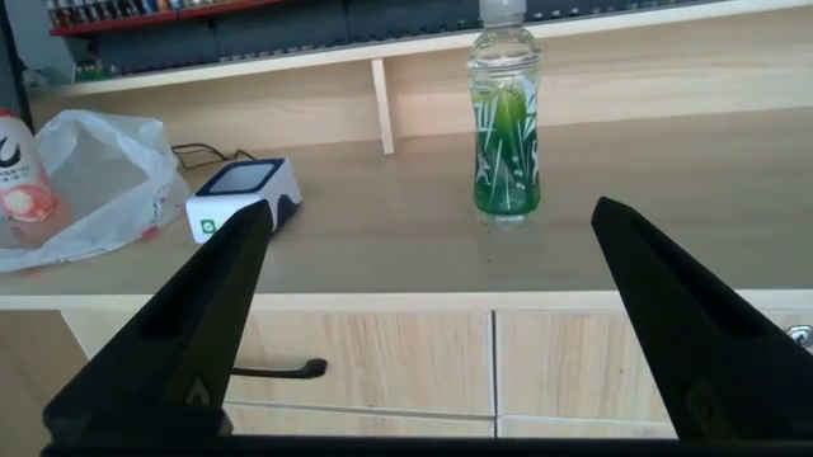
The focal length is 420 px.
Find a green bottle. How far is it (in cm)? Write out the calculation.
Pixel: (504, 121)
Edges: (474, 112), (536, 112)
Apparent span = 536 - 474 = 62 px
Real span ≈ 5.8 cm
Distance from the camera = focal length * real span / apparent span = 420 * 5.8 / 62 = 39.3 cm
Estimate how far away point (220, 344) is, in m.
0.09
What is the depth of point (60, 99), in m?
0.81
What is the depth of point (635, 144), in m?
0.63
